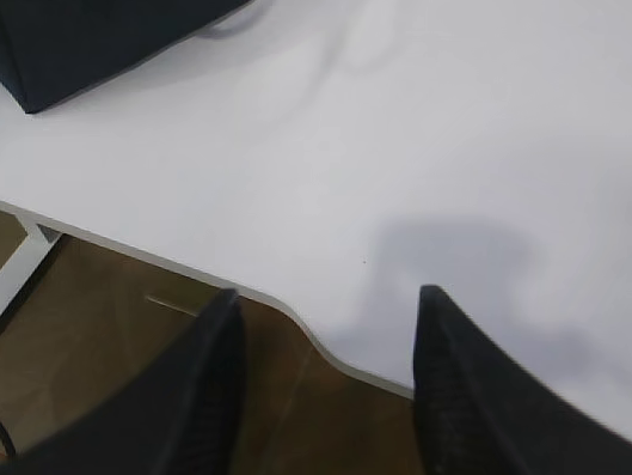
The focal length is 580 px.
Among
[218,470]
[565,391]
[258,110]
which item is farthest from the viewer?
[258,110]

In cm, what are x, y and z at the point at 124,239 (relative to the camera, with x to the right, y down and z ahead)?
(-12.4, 0.1, 38.6)

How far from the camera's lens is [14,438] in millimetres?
1015

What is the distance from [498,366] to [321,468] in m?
0.984

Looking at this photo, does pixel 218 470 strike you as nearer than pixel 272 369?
Yes

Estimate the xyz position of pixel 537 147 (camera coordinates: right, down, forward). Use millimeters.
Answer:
(162, -66, 423)

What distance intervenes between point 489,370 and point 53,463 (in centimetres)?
5.7

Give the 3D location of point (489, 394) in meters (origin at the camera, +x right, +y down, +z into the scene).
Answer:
(0.023, 0.021, 0.080)

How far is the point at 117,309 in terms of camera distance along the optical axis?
44.43 inches

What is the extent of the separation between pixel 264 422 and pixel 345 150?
0.732 m

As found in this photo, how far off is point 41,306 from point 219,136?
85.6cm

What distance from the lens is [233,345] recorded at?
0.104 metres

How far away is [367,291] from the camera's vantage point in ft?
1.203

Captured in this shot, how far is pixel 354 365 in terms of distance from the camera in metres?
0.343

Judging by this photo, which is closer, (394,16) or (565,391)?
(565,391)

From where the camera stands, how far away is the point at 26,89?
419mm

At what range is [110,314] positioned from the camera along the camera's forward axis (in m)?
1.124

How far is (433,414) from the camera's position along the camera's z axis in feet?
0.338

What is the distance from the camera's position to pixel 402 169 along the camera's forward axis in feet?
1.358

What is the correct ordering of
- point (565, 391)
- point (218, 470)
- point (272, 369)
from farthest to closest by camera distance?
point (272, 369), point (565, 391), point (218, 470)

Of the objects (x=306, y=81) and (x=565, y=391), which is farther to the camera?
(x=306, y=81)

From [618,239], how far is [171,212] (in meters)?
0.297

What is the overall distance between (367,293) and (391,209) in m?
0.065
